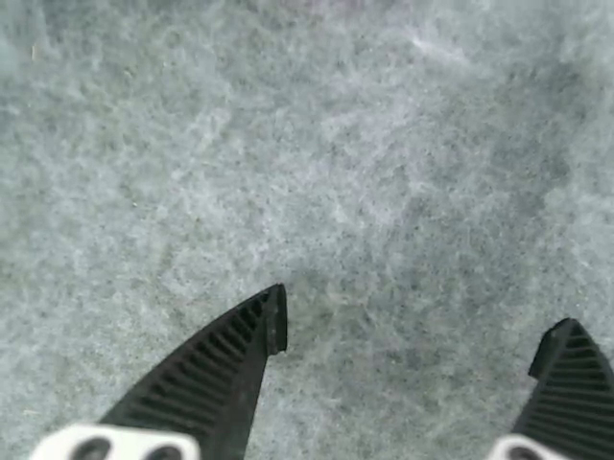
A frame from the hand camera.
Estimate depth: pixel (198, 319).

approximately 13.0 centimetres

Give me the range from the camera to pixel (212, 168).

approximately 12.6 centimetres

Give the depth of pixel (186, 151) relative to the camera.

approximately 12.4 centimetres

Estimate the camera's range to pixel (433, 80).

approximately 12.8 centimetres

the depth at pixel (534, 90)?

approximately 13.1 centimetres

